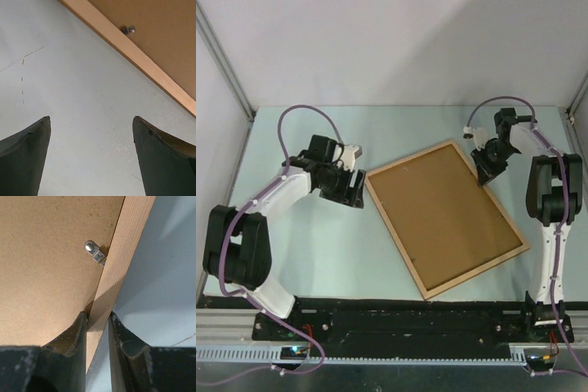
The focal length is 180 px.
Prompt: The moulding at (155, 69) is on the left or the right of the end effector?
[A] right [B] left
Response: [A]

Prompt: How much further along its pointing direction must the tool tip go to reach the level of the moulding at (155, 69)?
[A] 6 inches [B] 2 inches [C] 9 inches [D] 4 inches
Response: [D]

